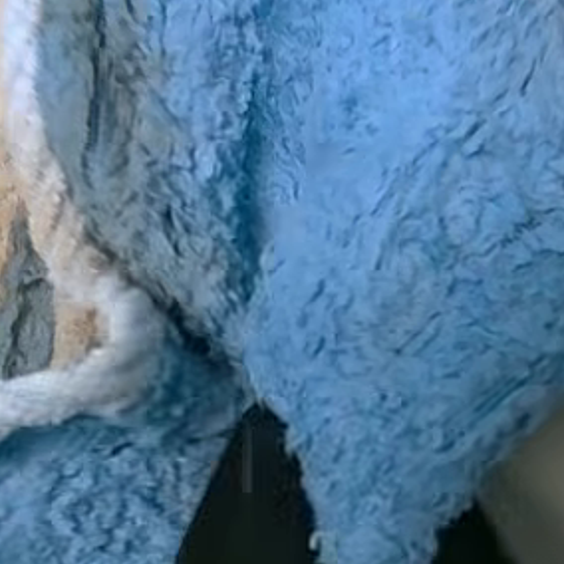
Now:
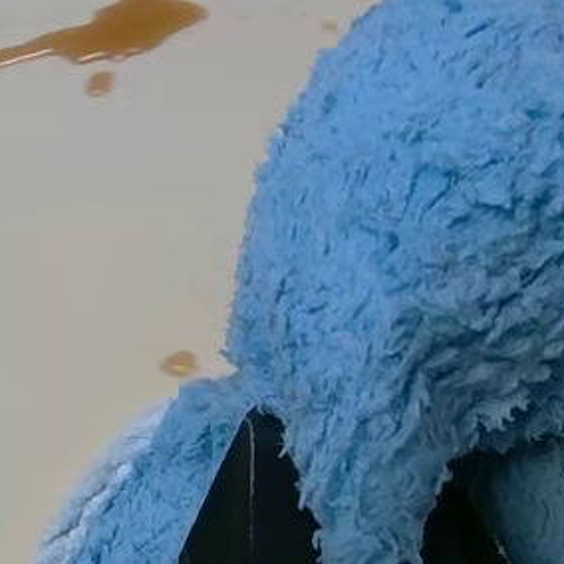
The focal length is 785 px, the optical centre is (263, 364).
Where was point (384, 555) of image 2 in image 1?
moved
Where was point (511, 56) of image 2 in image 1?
moved
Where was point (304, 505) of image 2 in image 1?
on the gripper
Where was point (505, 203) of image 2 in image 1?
moved
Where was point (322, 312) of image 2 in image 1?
moved
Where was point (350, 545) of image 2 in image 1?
moved
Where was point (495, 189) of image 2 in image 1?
moved
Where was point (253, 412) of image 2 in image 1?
on the gripper
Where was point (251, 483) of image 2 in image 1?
on the gripper
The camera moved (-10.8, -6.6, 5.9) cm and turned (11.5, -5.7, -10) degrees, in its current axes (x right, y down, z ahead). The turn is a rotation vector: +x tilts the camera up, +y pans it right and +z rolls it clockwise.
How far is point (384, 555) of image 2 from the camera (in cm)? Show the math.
Match in image 1: it moved, so can't triangulate
Depth ≈ 8.1 cm
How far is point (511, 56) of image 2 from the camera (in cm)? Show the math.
Match in image 1: it moved, so can't triangulate
Depth ≈ 8.6 cm
